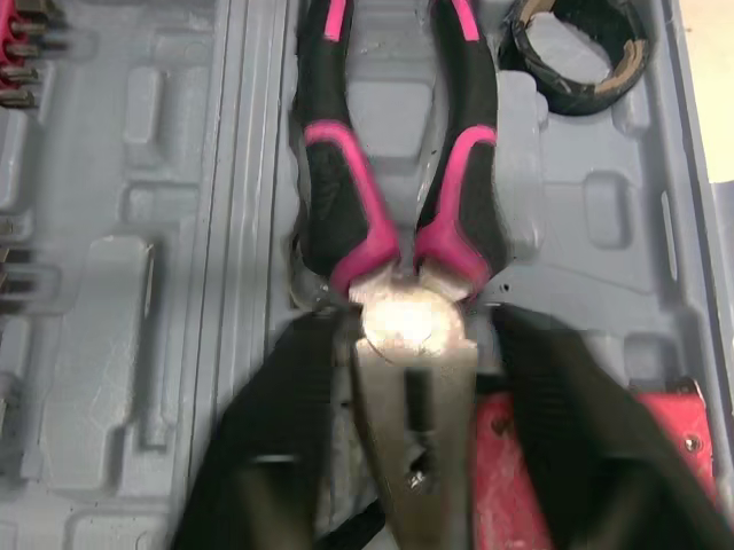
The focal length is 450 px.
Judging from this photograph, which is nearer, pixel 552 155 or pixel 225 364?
pixel 225 364

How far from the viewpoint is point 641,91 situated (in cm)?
14.3

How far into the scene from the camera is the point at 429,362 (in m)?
0.091

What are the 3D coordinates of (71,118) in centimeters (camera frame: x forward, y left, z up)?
(13.8, 9.2, 4.9)

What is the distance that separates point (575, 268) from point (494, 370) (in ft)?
0.158

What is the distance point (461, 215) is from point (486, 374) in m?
0.038

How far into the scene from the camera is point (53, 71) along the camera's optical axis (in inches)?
5.44

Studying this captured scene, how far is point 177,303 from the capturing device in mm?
123

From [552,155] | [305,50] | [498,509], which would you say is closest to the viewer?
[498,509]

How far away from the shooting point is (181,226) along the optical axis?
5.10 inches

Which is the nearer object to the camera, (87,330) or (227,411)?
(227,411)

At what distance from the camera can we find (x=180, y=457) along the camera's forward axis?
113 millimetres

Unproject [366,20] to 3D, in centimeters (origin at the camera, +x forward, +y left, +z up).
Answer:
(15.0, 0.0, 8.6)

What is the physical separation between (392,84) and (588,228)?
7.7 centimetres

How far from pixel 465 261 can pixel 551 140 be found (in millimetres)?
70

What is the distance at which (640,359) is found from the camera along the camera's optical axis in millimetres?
127

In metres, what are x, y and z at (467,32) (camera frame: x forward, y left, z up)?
(0.124, -0.028, 0.068)

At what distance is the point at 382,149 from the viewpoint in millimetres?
139

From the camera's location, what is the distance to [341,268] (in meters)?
0.100

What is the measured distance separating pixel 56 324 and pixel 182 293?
0.037 metres

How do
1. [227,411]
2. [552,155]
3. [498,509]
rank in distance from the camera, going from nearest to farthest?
[227,411]
[498,509]
[552,155]
